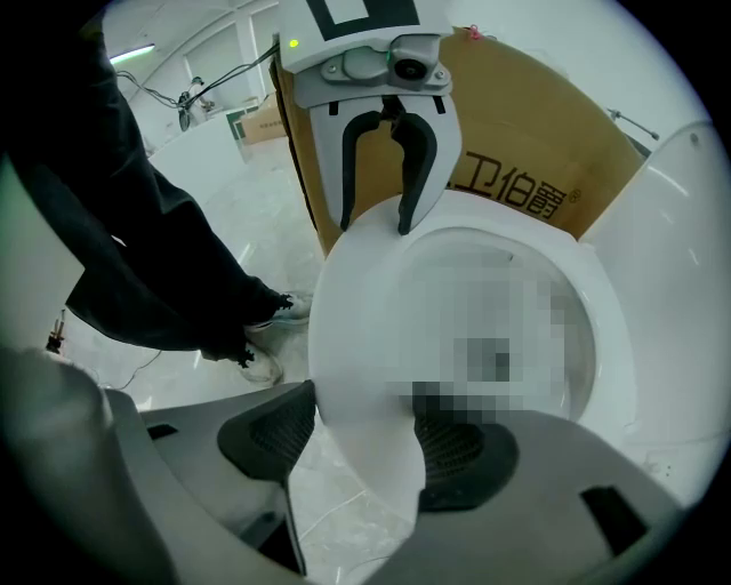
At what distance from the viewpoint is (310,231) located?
83.0 centimetres

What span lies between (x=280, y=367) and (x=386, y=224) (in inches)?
21.30

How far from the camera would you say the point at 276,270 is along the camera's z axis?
74.4 cm

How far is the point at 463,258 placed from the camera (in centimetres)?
15.8

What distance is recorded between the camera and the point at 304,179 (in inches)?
12.37

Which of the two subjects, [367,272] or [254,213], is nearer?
[367,272]

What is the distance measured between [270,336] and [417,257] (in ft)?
1.934

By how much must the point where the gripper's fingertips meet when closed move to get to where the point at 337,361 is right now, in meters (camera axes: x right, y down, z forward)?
(-0.011, -0.008, 0.002)

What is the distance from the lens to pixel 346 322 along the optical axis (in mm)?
118

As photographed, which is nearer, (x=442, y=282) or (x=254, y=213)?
(x=442, y=282)

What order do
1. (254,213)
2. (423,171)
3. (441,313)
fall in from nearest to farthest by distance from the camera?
(423,171), (441,313), (254,213)

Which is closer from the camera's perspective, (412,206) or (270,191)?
(412,206)

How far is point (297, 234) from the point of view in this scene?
82.9 cm

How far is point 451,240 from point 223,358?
601mm

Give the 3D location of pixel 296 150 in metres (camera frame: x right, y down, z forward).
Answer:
(-0.131, -0.273, 0.258)

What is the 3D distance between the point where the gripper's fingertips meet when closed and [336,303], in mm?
50

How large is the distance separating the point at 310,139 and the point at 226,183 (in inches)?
76.69

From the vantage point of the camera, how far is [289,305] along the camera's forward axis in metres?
0.559

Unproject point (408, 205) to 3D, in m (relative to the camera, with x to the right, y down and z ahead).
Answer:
(0.034, -0.070, 0.125)

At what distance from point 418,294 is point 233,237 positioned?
1.238 m

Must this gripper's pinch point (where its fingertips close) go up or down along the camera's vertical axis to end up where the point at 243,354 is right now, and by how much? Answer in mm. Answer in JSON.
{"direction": "down", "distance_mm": 131}

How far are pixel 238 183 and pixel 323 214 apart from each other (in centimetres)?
170.0

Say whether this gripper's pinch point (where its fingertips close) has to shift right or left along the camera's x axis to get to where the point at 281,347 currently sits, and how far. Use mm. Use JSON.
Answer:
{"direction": "left", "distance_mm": 278}

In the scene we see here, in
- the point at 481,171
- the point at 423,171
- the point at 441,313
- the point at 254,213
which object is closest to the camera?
the point at 423,171

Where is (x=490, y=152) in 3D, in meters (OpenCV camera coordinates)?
(0.216, -0.245, 0.208)

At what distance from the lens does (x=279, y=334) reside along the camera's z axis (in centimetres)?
56.1

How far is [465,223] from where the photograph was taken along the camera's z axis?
15.3cm
